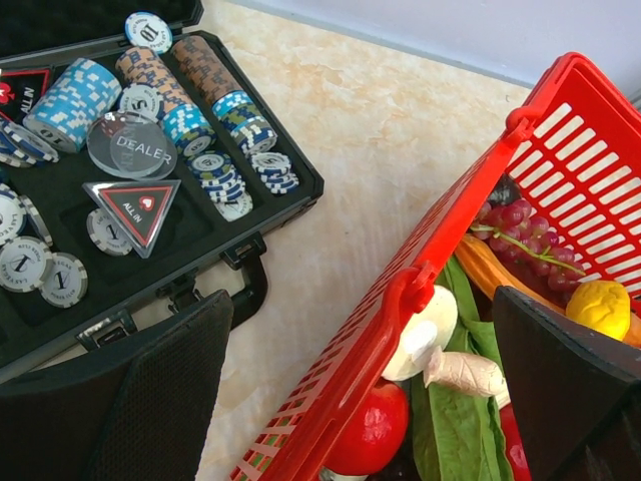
What's the range from the camera to the spot at [456, 355] in centimetres? Format: JSON
Answer:
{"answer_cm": 30.2}
What's the range from the camera to the spot at [73, 212] in centimetres? Format: JSON
Answer:
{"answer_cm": 34.3}
What's the range from the camera to the white mushroom at pixel [429, 336] in centimetres? Format: JSON
Answer:
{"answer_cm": 31.7}
What's the range from the camera to the red tomato at pixel [374, 431] in centimetres? Format: JSON
Answer:
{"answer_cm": 29.4}
What's the range from the camera to the spot at [628, 60] in centimetres? Format: JSON
Answer:
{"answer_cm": 73.5}
What's the range from the camera to the spot at [437, 421] in centimetres? Format: JSON
Answer:
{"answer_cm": 31.4}
